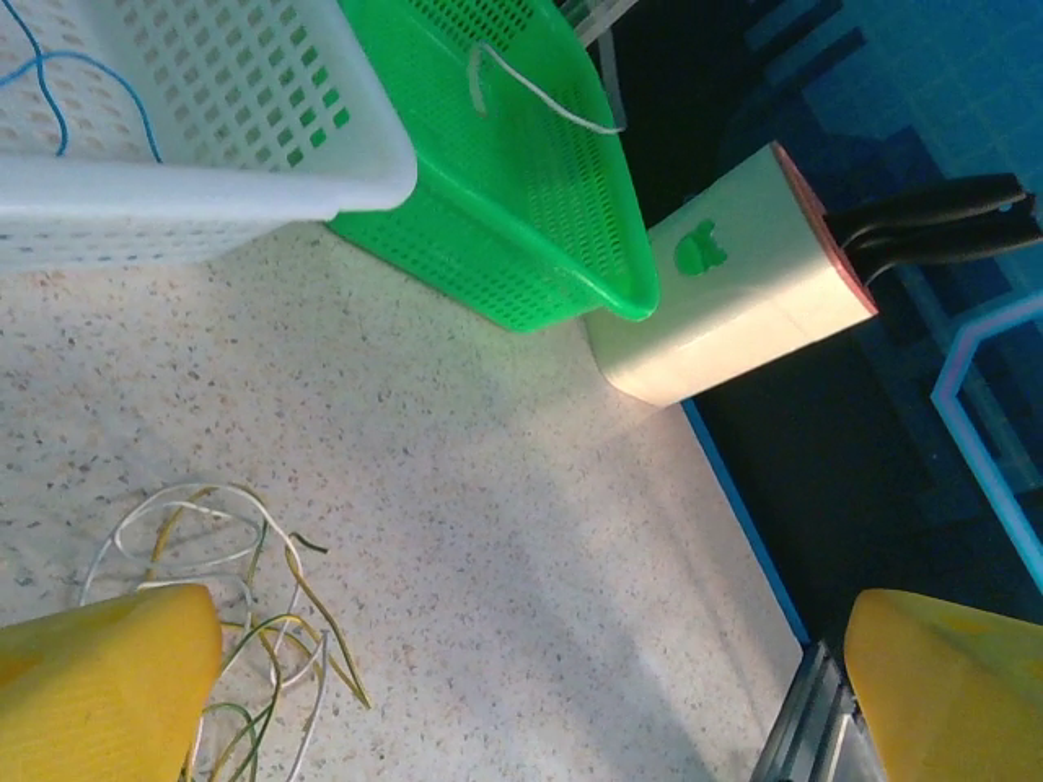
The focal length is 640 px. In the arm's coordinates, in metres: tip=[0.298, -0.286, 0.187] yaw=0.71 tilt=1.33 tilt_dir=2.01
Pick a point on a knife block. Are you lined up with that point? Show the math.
Knife block: at (734, 302)
Where the gripper would land if lowered straight down: (82, 778)
Gap right in the picture ≈ 0.263 m
Gap up in the picture ≈ 0.334 m
Picture right, in the arm's axes = (cos(yaw), sin(yaw)) = (cos(0.71), sin(0.71)) = (0.758, 0.652)
Picture up, in the arm's axes = (-sin(yaw), cos(yaw)) = (-0.652, 0.758)
Move = gap right × picture right + gap up × picture up = 0.263 × (0.758, 0.652) + 0.334 × (-0.652, 0.758) = (-0.018, 0.425) m
Target = tip + move = (0.298, -0.286) + (-0.018, 0.425) = (0.280, 0.139) m
Distance to move = √((-0.018)² + 0.425²) = 0.425 m
Lined up (within 0.02 m)? 0.425 ≥ 0.02, so no
